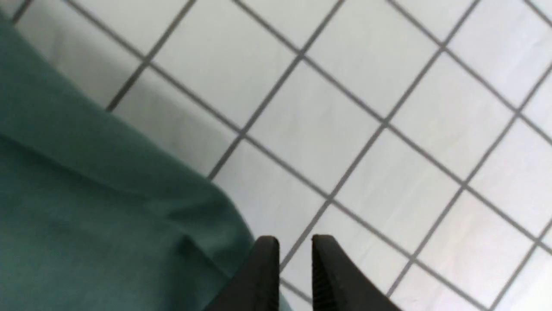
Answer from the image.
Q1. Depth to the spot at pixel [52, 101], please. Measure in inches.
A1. 5.2 inches

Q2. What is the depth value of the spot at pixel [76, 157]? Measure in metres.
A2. 0.136 metres

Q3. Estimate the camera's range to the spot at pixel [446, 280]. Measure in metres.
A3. 0.175 metres

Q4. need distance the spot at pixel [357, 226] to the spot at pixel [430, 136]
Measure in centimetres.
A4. 5.0 centimetres

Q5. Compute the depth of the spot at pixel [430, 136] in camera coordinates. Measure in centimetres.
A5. 16.8 centimetres

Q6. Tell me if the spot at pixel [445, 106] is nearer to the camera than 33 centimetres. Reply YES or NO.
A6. YES

